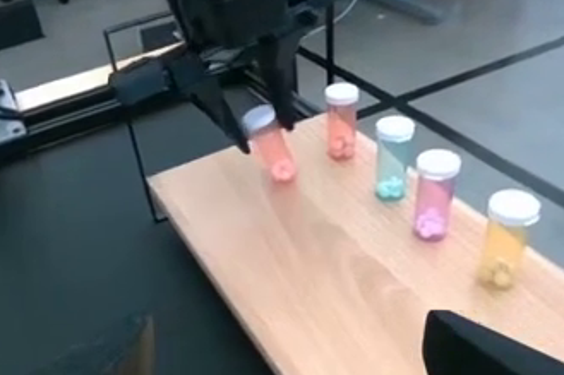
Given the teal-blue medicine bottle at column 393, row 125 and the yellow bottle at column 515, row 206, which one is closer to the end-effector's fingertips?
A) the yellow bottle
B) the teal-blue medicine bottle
A
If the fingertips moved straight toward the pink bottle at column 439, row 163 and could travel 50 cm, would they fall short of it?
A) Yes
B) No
B
